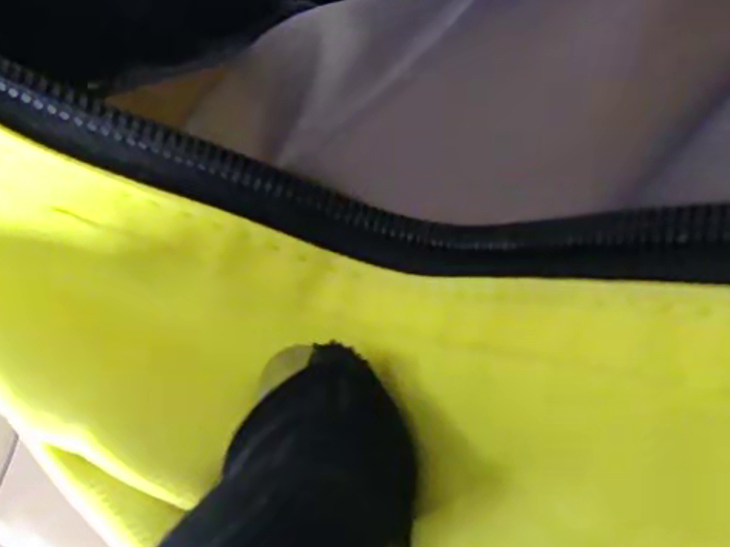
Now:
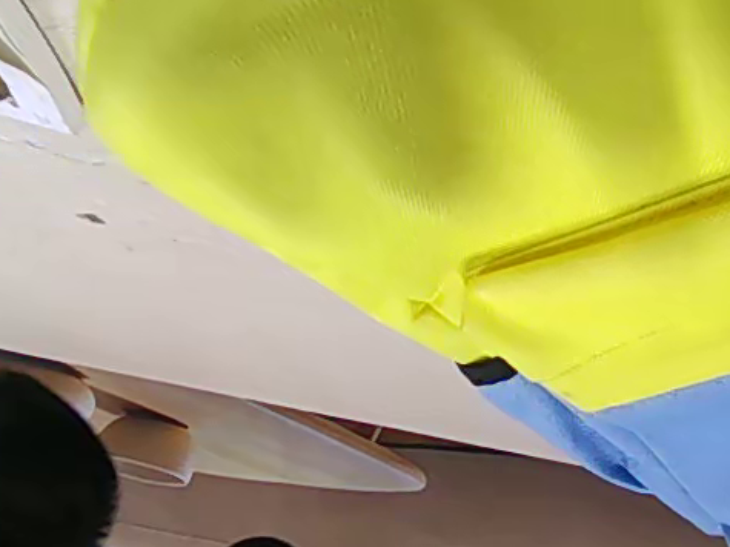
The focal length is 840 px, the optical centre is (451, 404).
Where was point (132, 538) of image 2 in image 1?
hidden
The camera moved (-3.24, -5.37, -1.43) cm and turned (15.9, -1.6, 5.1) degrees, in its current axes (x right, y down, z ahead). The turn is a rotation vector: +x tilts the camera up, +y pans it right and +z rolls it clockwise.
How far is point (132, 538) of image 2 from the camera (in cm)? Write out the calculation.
Same point in image 1: hidden, so can't triangulate
Depth by eye ≈ 78.9 cm
